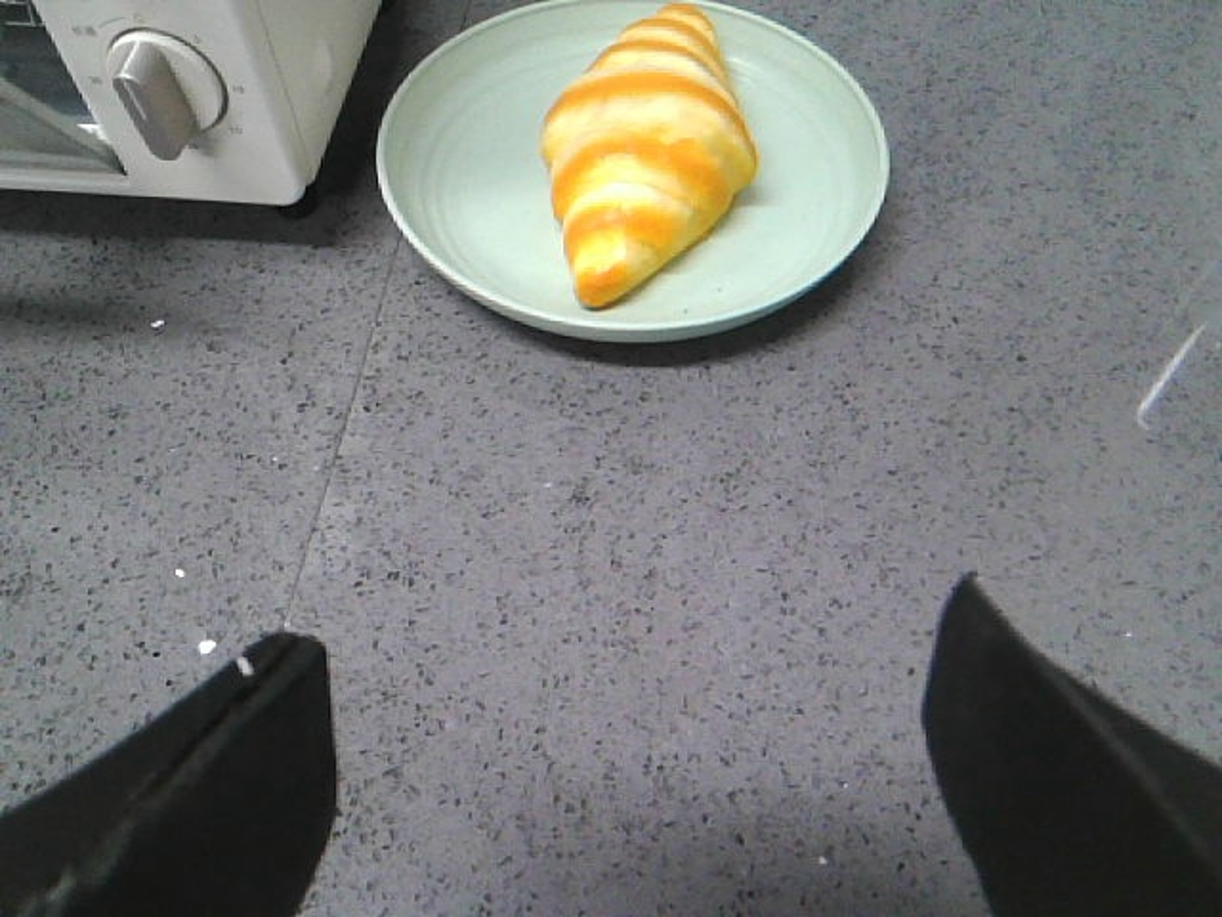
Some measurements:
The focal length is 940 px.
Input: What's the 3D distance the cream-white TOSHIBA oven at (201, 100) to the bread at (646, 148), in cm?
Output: Roughly 14.8 cm
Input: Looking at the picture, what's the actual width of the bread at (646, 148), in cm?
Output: Roughly 7.5 cm
